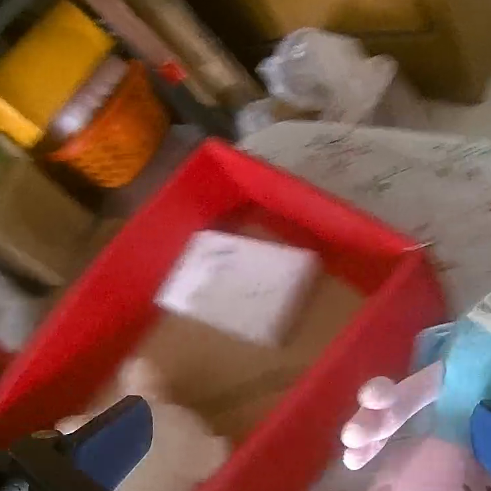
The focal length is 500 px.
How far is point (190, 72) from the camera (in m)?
0.656
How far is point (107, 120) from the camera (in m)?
0.662
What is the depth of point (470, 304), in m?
0.236
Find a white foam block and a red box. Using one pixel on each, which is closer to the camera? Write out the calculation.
White foam block: pixel (247, 288), depth ≈ 28.0 cm
Red box: pixel (107, 308), depth ≈ 31.1 cm
Depths: 28.0 < 31.1
Closer to the camera: white foam block
